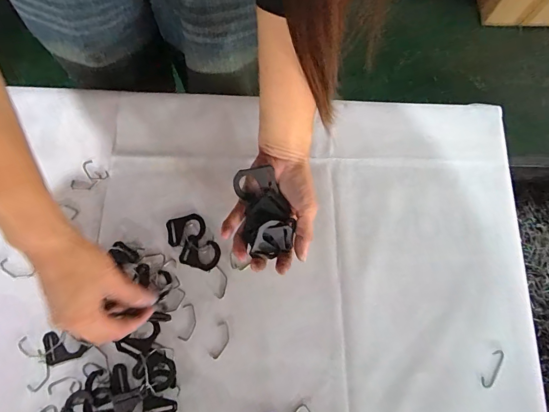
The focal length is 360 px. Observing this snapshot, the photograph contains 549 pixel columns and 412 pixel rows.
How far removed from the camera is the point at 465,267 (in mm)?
412

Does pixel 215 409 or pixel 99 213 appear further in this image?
pixel 99 213

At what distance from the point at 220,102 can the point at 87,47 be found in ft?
0.58

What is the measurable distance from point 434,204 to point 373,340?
179 mm

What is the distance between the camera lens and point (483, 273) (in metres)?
0.41

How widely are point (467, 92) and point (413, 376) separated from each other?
3.754ft

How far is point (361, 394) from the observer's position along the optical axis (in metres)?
0.38

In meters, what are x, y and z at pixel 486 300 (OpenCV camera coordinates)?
(0.242, 0.108, 0.404)

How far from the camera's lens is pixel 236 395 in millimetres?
381

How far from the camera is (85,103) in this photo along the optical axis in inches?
18.05

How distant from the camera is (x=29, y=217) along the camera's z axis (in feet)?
0.89

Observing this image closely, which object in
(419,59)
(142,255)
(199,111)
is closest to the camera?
(142,255)

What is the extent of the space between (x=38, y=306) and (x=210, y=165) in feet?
0.81

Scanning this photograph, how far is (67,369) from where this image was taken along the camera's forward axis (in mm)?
385

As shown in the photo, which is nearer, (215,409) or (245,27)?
(215,409)

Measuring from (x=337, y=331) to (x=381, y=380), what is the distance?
0.222 feet

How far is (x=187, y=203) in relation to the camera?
0.43 metres

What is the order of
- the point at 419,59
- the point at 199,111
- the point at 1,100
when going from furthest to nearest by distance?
1. the point at 419,59
2. the point at 199,111
3. the point at 1,100

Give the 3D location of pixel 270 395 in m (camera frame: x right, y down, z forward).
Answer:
(-0.004, 0.201, 0.380)

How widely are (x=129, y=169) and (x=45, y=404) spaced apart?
0.874 feet

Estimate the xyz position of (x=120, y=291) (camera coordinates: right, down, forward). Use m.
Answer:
(-0.139, 0.077, 0.326)

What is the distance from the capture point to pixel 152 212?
0.43m

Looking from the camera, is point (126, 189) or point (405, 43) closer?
point (126, 189)
